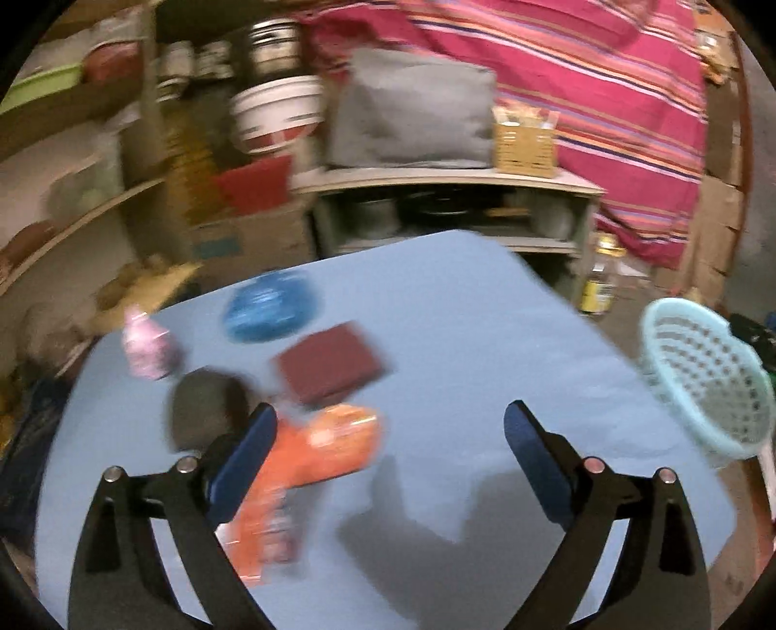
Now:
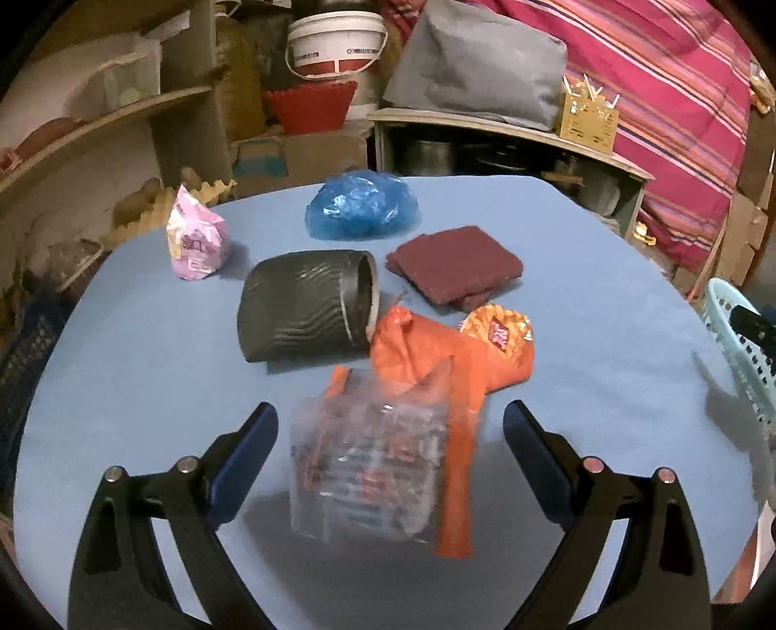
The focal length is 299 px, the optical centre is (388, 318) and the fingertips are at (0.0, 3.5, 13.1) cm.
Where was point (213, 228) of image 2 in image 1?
[158, 341]
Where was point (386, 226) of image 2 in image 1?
[286, 326]
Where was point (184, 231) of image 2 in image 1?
[136, 347]
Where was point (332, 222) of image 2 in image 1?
[241, 330]
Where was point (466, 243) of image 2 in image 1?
[331, 346]
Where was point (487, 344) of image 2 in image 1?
[321, 442]
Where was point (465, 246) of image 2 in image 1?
[329, 350]
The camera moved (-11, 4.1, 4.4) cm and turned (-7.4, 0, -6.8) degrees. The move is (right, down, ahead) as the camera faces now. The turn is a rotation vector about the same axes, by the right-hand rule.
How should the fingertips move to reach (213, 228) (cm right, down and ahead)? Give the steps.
In image 1: (158, 341)
Lens distortion: too large to triangulate
Estimated depth ≈ 20.2 cm
Right of the camera ≈ -14.0 cm
Down from the camera ≈ -7.3 cm
Offset = (right, down, depth) - fingertips = (-14.0, -7.3, 20.2) - (0.0, 3.5, 13.1) = (-14.0, -10.8, 7.1) cm
Would the fingertips close on that exact spot? no
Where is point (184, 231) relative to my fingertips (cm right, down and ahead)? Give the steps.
In image 1: (136, 347)
Lens distortion: too large to triangulate
Estimated depth ≈ 21.1 cm
Right of the camera ≈ -18.0 cm
Down from the camera ≈ -7.7 cm
Offset = (right, down, depth) - fingertips = (-18.0, -7.7, 21.1) - (0.0, 3.5, 13.1) = (-18.0, -11.2, 8.0) cm
Would the fingertips close on that exact spot? no
